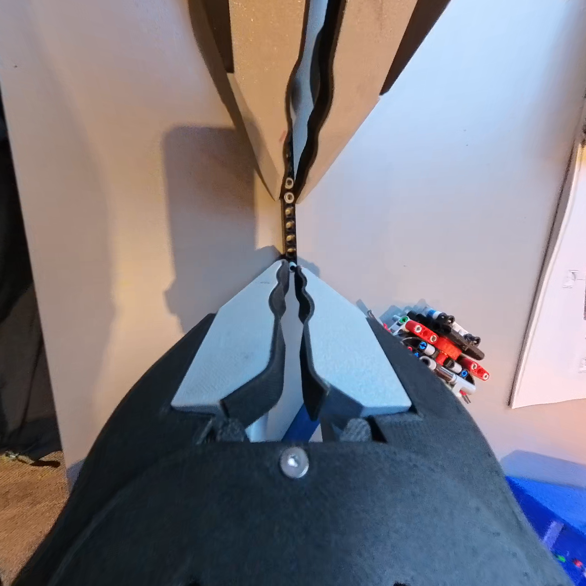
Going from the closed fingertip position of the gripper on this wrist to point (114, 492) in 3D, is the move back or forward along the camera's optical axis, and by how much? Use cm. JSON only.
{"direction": "back", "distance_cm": 10.4}

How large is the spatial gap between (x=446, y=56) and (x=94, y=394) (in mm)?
308

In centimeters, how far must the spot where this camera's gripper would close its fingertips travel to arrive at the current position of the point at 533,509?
31.3

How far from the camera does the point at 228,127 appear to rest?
0.453 feet

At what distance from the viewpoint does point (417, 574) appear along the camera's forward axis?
3.7 centimetres

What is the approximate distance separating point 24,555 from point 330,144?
4.800 ft

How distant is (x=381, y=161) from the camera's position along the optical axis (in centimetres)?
16.4

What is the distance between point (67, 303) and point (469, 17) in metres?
0.302

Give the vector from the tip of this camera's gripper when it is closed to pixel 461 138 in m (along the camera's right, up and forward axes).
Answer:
(0.121, 0.096, 0.022)

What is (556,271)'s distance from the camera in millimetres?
219

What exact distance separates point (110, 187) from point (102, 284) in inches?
2.09

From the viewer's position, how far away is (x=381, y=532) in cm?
4.1

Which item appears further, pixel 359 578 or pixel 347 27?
pixel 347 27

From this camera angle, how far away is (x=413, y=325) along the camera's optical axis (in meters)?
0.163

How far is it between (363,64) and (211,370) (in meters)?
0.124

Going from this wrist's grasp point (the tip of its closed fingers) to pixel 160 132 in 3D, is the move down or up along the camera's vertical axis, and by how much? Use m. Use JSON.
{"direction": "up", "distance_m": 0.071}

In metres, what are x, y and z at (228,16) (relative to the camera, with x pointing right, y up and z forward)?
(-0.021, 0.089, 0.079)

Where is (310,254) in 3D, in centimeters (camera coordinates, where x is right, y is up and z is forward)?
(1.2, 2.6, 16.5)

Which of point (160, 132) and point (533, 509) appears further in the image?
point (533, 509)

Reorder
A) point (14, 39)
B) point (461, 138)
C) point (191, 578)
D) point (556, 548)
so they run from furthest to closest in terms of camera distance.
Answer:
point (556, 548) > point (461, 138) > point (14, 39) > point (191, 578)

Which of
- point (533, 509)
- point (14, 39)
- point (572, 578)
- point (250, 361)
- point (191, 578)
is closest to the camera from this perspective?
point (191, 578)

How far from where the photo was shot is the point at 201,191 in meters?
0.141

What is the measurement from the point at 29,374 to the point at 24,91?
206mm

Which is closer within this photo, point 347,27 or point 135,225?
point 347,27

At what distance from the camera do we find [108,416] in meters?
0.152

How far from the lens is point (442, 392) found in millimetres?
68

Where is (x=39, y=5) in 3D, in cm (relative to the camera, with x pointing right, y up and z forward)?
(-11.3, 12.9, 11.0)
